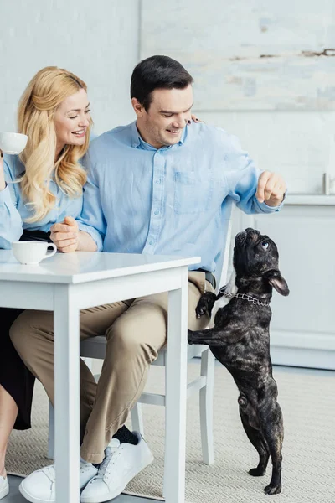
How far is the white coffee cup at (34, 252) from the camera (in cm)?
318.9
